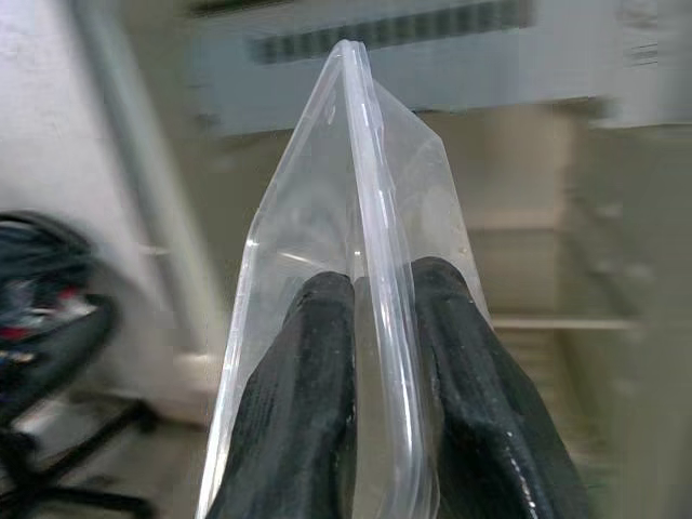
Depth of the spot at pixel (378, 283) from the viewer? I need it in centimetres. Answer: 7.8 cm
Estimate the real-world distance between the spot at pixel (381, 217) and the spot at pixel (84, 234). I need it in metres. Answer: 1.071 m
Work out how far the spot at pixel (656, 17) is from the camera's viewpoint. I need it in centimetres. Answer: 27.9 cm
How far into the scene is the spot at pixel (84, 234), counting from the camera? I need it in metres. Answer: 0.978 m
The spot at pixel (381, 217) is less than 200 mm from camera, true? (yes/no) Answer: yes
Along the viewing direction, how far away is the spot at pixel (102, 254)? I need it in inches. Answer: 39.1 in
